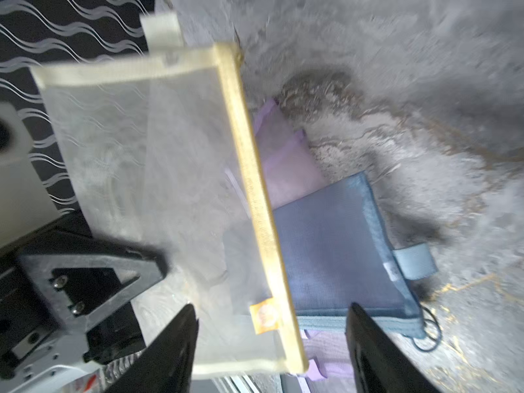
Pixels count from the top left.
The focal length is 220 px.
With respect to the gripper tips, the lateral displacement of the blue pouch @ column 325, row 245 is 2.1 inches to the right.
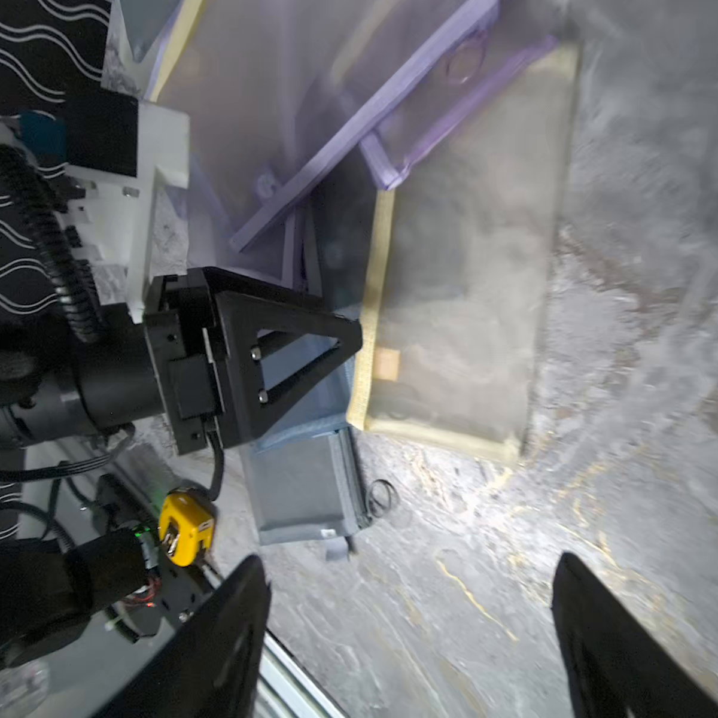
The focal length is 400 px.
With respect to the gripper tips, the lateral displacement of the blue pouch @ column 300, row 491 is 3.7 inches to the left.
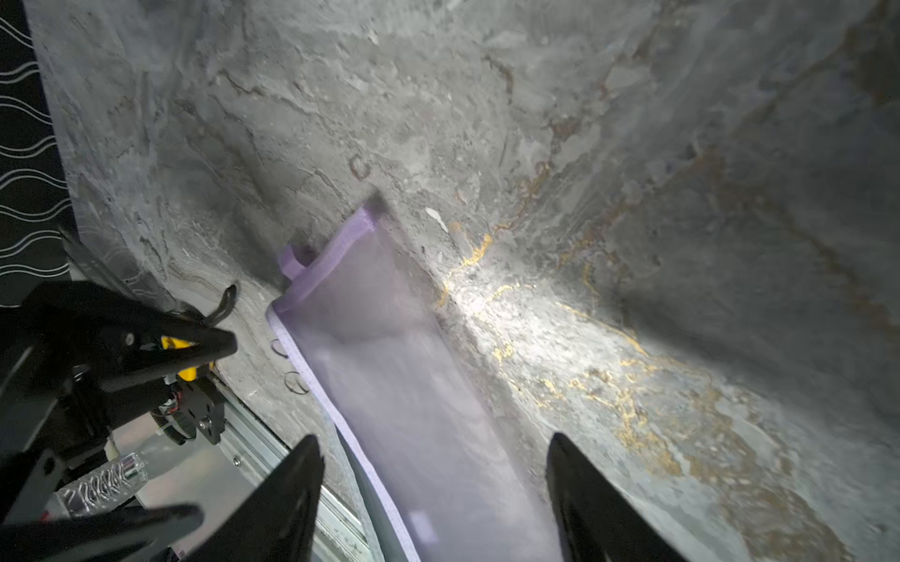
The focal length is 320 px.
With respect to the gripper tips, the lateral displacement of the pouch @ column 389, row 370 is 1.2 inches to the left.
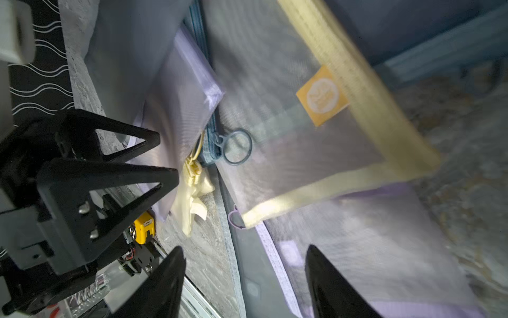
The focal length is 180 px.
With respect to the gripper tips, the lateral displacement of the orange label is 1.7 inches to the right.
